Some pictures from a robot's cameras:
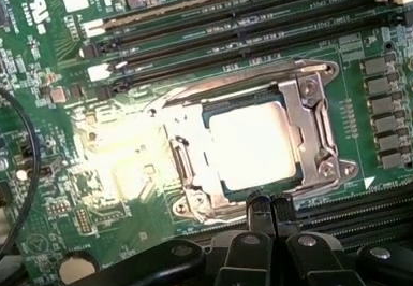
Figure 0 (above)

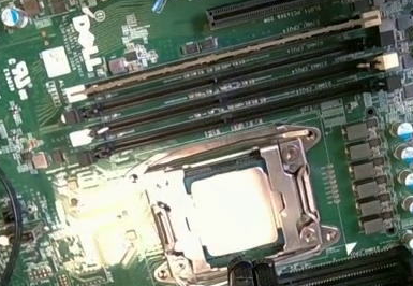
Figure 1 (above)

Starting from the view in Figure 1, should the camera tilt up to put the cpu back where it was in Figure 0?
No.

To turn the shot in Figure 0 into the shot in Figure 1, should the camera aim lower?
No.

